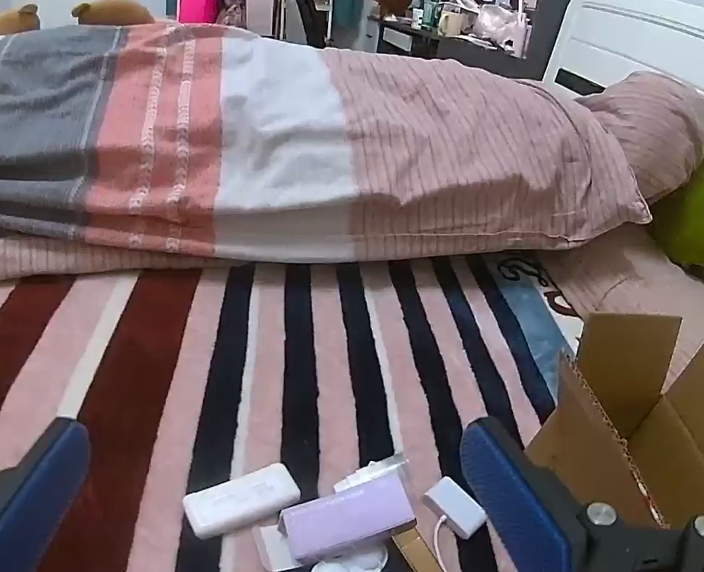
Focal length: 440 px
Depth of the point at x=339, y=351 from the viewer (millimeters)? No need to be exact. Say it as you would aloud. four hundred fifty-six millimetres
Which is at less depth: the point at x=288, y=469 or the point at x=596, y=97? the point at x=288, y=469
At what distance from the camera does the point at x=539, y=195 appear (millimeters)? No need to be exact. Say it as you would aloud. five hundred forty-nine millimetres
